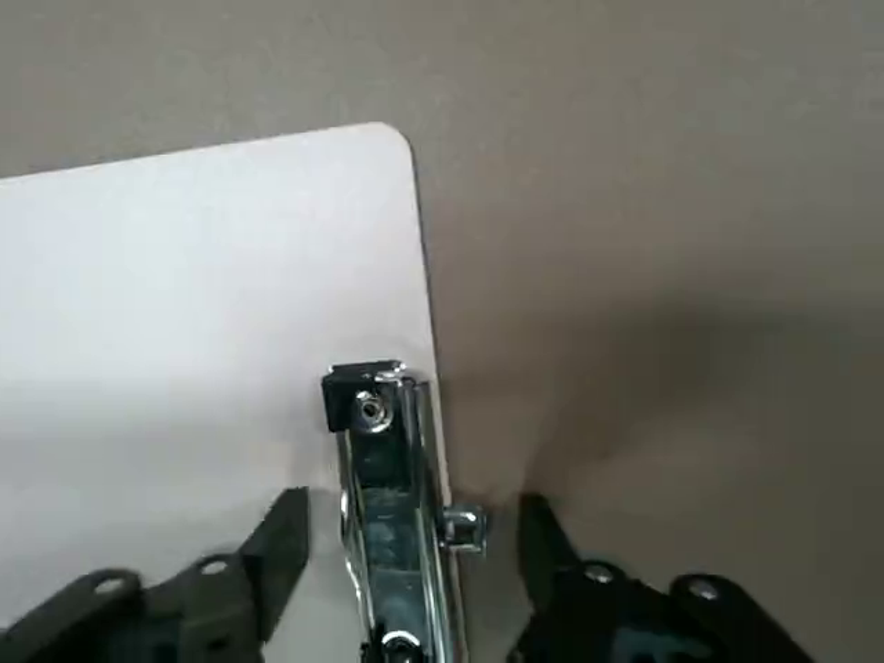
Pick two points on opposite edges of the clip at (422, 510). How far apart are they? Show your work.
Physical size ≈ 3.6 cm
Edges: (340, 521), (471, 504)
Apparent size = √((471 - 340)² + (521 - 504)²) = 132 px
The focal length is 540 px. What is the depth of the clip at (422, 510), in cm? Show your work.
Depth = focal length × physical size / apparent size = 540 × 3.6 / 132 = 14.7 cm
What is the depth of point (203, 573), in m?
0.101
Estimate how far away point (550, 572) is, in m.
0.105
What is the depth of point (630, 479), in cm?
14.5
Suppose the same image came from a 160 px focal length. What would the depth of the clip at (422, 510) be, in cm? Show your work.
Depth = focal length × physical size / apparent size = 160 × 3.6 / 132 = 4.4 cm
